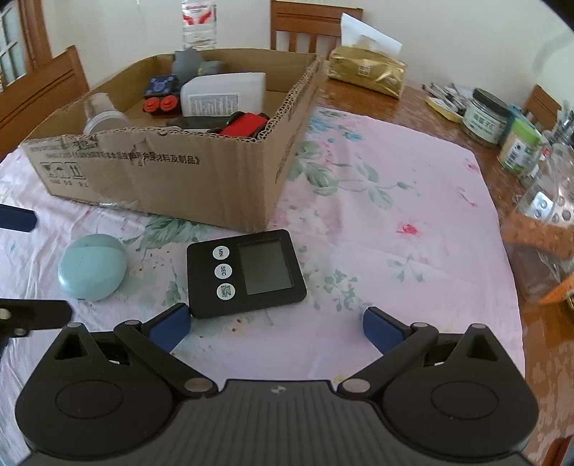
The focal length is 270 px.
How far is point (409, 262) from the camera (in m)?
0.174
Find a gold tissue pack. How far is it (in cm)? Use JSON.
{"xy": [365, 68], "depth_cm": 35.0}
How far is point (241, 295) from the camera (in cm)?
15.0
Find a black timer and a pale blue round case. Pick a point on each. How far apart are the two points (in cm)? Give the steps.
Black timer: at (248, 272), depth ≈ 15.9 cm
Pale blue round case: at (92, 267), depth ≈ 13.9 cm
Difference in the image plane ≈ 9.9 cm
Depth difference = 15.9 - 13.9 = 2.0 cm
Total distance = √(difference in the image plane² + depth difference²) = √(9.9² + 2.0²) = 10.1 cm
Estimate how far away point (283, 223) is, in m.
0.191
